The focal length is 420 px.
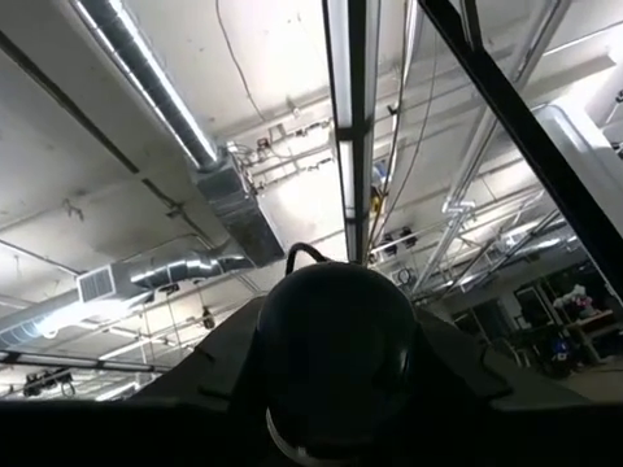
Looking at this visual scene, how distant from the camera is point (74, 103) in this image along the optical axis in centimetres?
228.3

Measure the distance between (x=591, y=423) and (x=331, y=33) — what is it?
1.65 meters

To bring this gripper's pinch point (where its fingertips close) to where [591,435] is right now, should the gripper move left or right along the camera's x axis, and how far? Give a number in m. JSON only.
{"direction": "right", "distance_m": 0.024}

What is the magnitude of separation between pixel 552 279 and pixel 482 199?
154.1 cm

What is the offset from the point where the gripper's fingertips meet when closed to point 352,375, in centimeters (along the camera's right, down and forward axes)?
(0.3, 0.7, -3.0)

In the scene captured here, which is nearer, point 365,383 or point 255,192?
point 365,383

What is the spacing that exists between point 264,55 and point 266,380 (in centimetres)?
263.5

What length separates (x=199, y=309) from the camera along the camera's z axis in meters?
5.16

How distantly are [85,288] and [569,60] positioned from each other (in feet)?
15.06

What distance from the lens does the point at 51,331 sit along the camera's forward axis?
3606 millimetres

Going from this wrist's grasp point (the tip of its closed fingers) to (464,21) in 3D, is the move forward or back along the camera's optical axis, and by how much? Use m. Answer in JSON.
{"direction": "forward", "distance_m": 0.601}

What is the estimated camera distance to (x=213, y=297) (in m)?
5.06

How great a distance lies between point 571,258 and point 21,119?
599.9cm

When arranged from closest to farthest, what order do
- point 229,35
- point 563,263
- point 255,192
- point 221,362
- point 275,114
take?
1. point 221,362
2. point 229,35
3. point 275,114
4. point 255,192
5. point 563,263

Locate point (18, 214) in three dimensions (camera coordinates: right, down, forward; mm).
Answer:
(-2050, -132, 2829)

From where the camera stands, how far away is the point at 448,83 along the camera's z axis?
3.12 meters

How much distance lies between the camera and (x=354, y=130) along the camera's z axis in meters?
2.11

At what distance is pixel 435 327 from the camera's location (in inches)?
3.42

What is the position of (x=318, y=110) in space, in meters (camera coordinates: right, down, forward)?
(0.047, -0.881, 3.036)

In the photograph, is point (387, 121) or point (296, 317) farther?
point (387, 121)

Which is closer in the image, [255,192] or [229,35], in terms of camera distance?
[229,35]

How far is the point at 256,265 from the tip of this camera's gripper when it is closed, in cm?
398.2

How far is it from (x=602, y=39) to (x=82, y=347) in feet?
19.23

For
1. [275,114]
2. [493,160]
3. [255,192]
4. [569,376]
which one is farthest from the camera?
[569,376]

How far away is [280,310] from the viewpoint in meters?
0.08

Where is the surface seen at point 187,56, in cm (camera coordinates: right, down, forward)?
(-68.2, -97.2, 227.7)

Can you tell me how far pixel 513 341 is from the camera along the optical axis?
5232 mm
